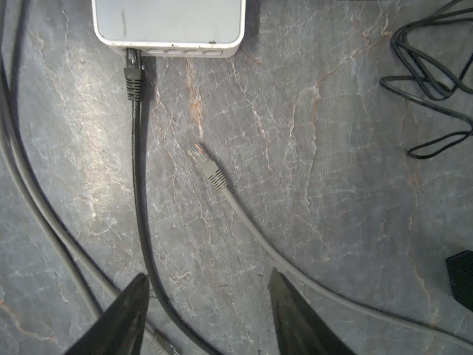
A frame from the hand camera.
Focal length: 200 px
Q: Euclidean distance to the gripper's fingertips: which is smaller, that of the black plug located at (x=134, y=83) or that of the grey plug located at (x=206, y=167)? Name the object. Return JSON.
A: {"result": "grey plug"}
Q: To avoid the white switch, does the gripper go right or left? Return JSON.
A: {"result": "right"}
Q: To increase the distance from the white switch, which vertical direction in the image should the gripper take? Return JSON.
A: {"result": "down"}
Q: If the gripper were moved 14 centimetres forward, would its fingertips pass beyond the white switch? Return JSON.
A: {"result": true}
